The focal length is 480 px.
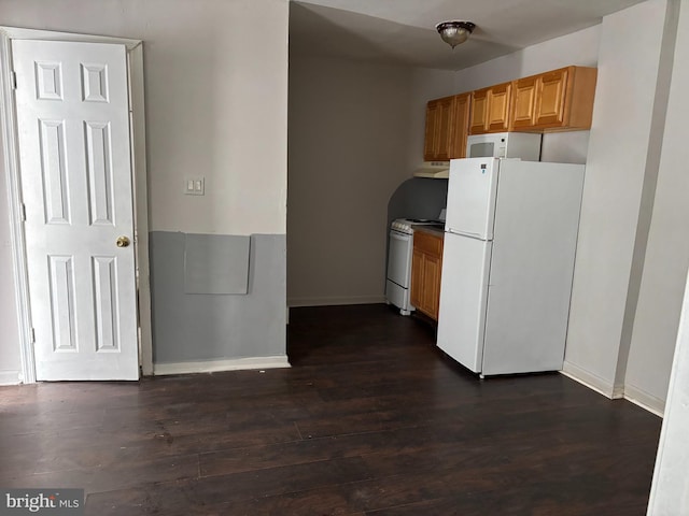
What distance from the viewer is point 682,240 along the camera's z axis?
2896 millimetres

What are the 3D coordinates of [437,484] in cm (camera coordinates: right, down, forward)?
(44, 107, 228)

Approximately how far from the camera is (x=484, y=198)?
11.0 ft

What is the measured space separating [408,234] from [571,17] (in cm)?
235

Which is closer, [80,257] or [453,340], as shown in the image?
[80,257]

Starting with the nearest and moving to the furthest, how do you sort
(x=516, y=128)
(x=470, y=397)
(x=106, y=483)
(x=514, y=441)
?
(x=106, y=483) < (x=514, y=441) < (x=470, y=397) < (x=516, y=128)

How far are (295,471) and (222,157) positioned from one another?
81.1 inches

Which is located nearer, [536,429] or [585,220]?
[536,429]

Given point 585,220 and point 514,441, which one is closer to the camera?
point 514,441

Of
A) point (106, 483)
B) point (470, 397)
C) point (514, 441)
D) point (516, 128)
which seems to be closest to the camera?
point (106, 483)

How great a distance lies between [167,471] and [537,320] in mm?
2685

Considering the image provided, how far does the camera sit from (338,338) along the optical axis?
169 inches

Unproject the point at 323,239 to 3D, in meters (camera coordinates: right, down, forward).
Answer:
(-0.23, -0.21, 5.26)

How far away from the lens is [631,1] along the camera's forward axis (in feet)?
9.86

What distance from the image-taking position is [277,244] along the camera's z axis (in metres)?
3.48

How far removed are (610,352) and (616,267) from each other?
58cm

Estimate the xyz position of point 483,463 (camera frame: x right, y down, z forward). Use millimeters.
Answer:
(713, 1055, 2461)

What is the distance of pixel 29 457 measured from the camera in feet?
7.79

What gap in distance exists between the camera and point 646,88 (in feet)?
9.82

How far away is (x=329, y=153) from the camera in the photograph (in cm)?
513

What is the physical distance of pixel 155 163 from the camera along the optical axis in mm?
3189

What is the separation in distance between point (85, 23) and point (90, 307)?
1793mm

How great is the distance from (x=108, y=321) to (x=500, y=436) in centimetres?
258
